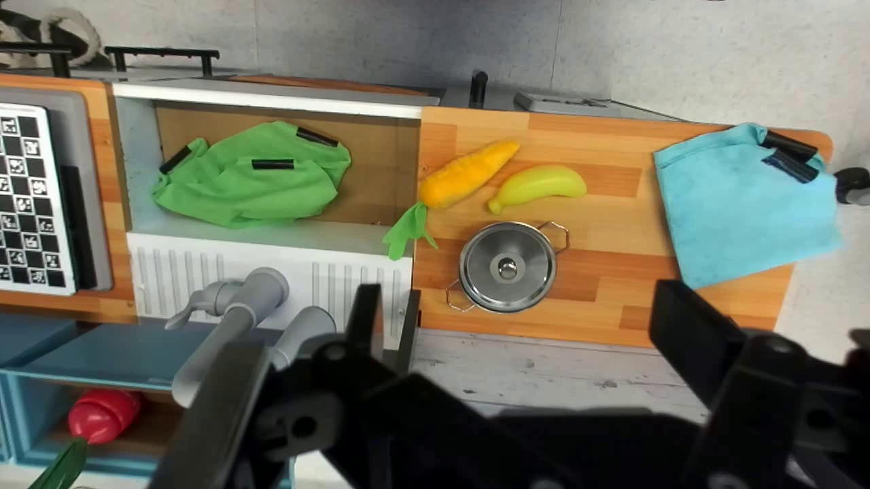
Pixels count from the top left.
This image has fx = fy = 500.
Input: To grasp the green cloth at column 251, row 176, what opening width is needed? Roughly is fine.
Output: Somewhere near 11 cm.
Input: Can you estimate how far the green cloth at column 251, row 176 is from the sink at column 381, row 170? Roughly is fine.
Output: My estimate is 15 cm.
Input: Which is the far one, the green cloth at column 251, row 176 or the blue cloth at column 740, row 210?
Output: The green cloth is the more distant one.
Input: Give me a length estimate for the green cloth at column 251, row 176. Roughly is fine.
Output: 24 cm, roughly.
